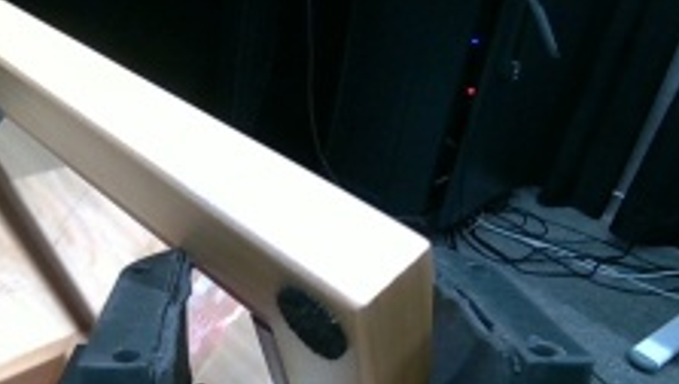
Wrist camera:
**Question:** How much deeper does the point at (573,202) sit in the image than the point at (631,324)?
[A] 0.21 m [B] 0.45 m [C] 2.15 m [D] 0.99 m
**Answer:** [B] 0.45 m

**Question:** How far away from the viewer does the point at (555,239) sit?
[A] 2.00 m [B] 3.76 m
**Answer:** [A] 2.00 m

**Question:** How much more distant from the viewpoint is the point at (622,141) than the point at (306,38)?
[A] 0.76 m [B] 0.20 m [C] 0.39 m [D] 0.10 m
**Answer:** [C] 0.39 m

**Question:** Which has the larger depth value, the point at (336,108) or the point at (528,224)?
[A] the point at (336,108) [B] the point at (528,224)
**Answer:** [B] the point at (528,224)

